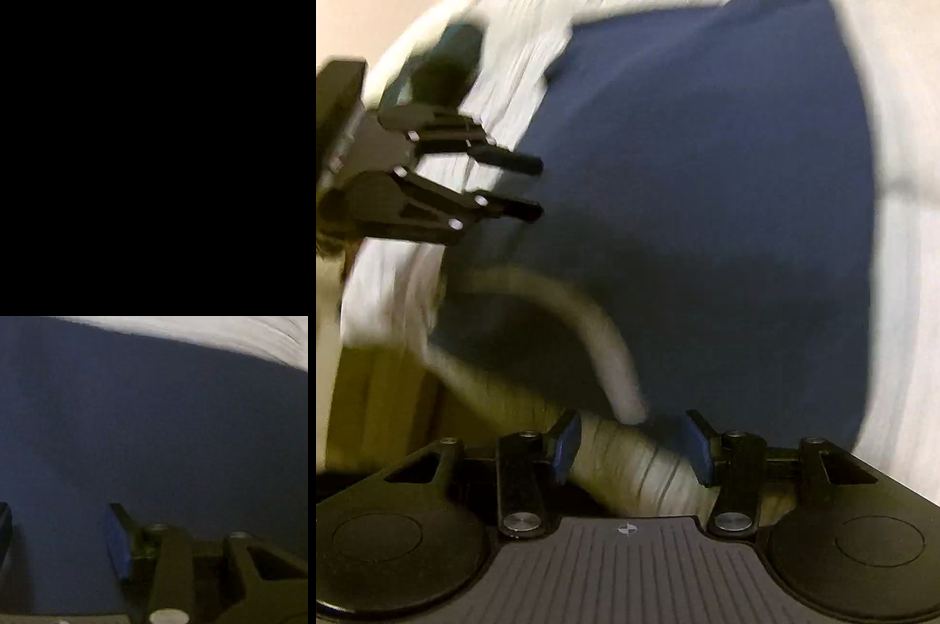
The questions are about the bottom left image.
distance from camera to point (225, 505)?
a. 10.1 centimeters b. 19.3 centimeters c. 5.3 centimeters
b. 19.3 centimeters
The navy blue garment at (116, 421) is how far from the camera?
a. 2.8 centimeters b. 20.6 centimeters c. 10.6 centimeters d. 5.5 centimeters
b. 20.6 centimeters
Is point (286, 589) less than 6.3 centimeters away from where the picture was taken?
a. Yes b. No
b. No
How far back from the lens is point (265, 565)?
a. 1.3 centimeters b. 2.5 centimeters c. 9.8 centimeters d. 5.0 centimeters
c. 9.8 centimeters
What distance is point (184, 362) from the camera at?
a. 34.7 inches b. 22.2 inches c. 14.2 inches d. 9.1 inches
d. 9.1 inches
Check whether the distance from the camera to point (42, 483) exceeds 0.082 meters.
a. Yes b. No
a. Yes
